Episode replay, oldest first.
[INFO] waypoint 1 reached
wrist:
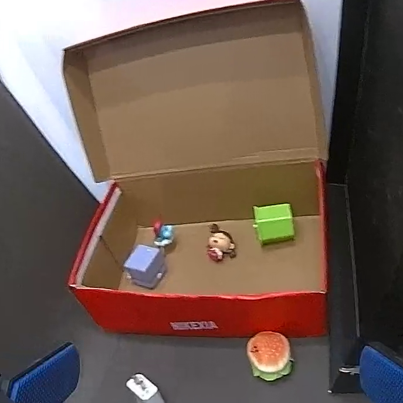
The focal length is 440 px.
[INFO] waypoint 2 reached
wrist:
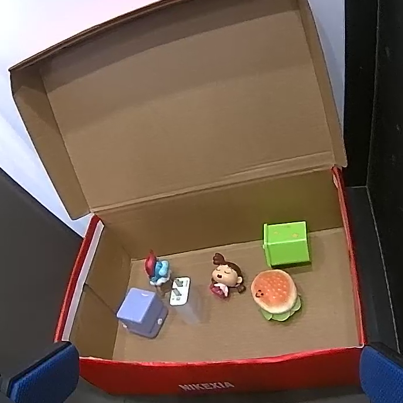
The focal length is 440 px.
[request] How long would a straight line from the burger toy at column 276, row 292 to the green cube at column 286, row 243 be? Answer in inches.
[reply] 2.2 inches.
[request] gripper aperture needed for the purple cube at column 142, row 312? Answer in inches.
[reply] 2.1 inches.
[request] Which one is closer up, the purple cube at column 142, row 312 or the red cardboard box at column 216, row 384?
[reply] The red cardboard box.
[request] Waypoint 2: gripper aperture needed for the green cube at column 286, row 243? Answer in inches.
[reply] 2.1 inches.
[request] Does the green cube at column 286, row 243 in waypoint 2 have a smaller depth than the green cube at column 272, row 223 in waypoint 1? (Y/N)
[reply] Y.
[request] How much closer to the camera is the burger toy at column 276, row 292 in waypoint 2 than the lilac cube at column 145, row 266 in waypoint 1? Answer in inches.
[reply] 4.6 inches.
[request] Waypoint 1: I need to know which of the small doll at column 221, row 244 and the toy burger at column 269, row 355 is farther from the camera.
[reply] The small doll.
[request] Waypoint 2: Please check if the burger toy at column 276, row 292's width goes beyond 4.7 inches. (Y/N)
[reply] N.
